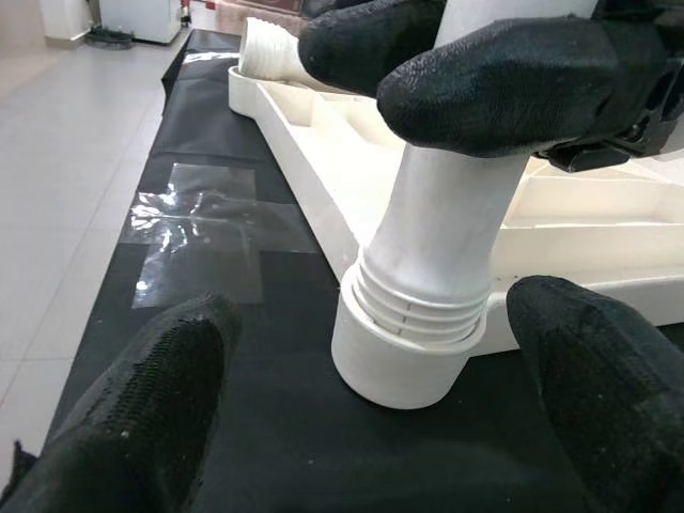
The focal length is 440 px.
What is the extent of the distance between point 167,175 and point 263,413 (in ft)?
0.621

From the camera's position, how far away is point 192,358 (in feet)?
0.245

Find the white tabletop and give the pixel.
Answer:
[322,150]

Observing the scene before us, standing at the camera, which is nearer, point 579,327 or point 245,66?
point 579,327

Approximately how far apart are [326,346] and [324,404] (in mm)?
29

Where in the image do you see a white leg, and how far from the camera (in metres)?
[449, 229], 0.121 metres

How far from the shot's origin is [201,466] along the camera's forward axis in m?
0.075

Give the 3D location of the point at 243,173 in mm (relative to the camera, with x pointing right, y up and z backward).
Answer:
(-71, 60, -300)

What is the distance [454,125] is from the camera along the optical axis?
0.074 metres

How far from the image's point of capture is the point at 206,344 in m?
0.080

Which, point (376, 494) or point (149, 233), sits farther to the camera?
point (149, 233)

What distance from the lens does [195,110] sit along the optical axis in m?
0.381

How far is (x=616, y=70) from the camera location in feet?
0.272

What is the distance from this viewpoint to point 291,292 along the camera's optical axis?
0.205 m

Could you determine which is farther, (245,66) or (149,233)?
(245,66)

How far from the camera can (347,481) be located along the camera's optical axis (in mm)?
137

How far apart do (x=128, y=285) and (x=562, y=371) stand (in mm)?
173

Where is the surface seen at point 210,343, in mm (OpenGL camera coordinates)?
(-26, -16, -81)

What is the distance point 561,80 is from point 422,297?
0.072 meters
